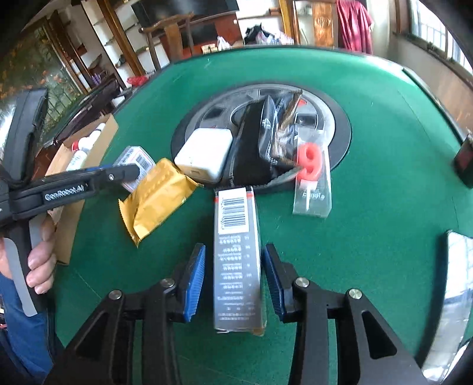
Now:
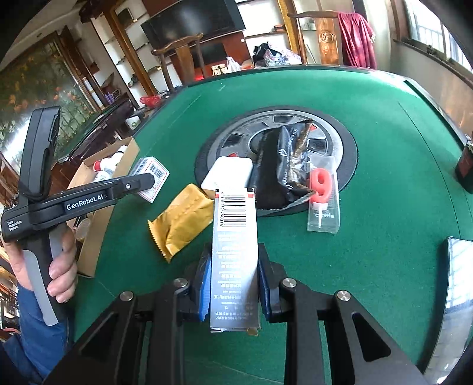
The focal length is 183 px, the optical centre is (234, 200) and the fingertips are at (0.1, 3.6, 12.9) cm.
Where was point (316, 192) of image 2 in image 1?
[304, 168]
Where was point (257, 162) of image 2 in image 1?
[237, 134]
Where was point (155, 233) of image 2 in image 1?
[125, 214]
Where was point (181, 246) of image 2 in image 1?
[150, 228]
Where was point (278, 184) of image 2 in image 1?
[259, 157]
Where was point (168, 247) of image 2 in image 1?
[136, 229]
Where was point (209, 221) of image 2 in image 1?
[181, 200]
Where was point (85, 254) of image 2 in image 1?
[60, 240]
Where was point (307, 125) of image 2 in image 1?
[296, 97]
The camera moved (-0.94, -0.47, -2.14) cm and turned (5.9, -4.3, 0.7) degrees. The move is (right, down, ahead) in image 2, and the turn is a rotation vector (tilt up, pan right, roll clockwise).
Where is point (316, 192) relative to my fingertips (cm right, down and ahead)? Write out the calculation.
Same point in image 1: (304, 168)
Lens distortion: small
Without the rotation = (304, 168) rotated by (-5.9, 4.3, -0.7) degrees = (319, 185)
Shift in y = 185 - 192 = -7 px, too small to triangulate
Estimated depth ~ 15.8 cm
Right of the camera ~ 7.7 cm
Down from the camera ~ -0.8 cm
Offset = (right, down, depth) - fingertips = (7.7, -0.8, 15.8) - (0.1, 3.6, 12.9) = (7.6, -4.4, 2.9) cm
If I closed now, would that point be between the fingertips? no
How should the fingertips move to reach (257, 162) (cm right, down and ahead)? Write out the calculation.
Same point in image 1: (237, 134)
Lens distortion: small
Without the rotation = (237, 134) rotated by (-5.9, 4.3, -0.7) degrees = (250, 154)
Shift in y = 154 - 162 = -8 px, too small to triangulate
Estimated depth ~ 19.4 cm
Right of the camera = (x - centre x) * depth / focal length = (257 - 234) * 19.4 / 183 = 2.4 cm
Down from the camera = (y - centre y) * depth / focal length = (162 - 200) * 19.4 / 183 = -4.0 cm
Offset = (right, down, depth) - fingertips = (2.4, -4.0, 19.4) - (0.1, 3.6, 12.9) = (2.3, -7.6, 6.5) cm
If I closed now, would that point be between the fingertips? no
